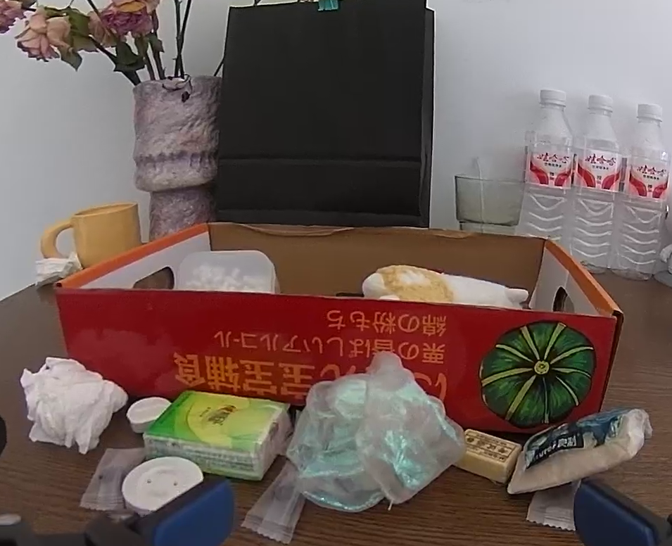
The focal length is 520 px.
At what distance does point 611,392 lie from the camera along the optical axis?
1.027 feet

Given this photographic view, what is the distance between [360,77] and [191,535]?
553mm

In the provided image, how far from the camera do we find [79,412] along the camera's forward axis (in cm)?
25.9

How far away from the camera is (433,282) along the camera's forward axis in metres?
0.349

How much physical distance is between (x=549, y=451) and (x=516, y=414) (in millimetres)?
40

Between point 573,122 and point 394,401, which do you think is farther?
point 573,122

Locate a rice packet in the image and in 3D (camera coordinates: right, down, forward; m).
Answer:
(580, 447), at (0.107, 0.075, 0.203)

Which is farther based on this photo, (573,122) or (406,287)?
(573,122)

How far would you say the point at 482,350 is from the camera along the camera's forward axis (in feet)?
0.813

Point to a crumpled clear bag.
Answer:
(373, 436)

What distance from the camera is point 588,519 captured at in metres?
0.099

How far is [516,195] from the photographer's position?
0.591m

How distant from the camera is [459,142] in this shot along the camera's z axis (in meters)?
0.667

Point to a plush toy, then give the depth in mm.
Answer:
(440, 285), 350 mm

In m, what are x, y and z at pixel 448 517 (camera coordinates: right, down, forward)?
(0.048, 0.106, 0.207)

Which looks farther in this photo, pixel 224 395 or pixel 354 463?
pixel 224 395

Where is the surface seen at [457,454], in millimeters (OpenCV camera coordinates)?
(50, 76, 207)

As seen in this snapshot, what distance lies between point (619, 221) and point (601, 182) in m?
0.056

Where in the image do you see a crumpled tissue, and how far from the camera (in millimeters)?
(70,404), 263 millimeters

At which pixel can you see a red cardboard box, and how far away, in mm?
[278, 359], 273 mm

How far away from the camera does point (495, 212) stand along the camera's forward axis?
1.947 feet

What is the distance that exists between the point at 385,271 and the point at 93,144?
0.690m

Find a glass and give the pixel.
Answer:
[485, 200]
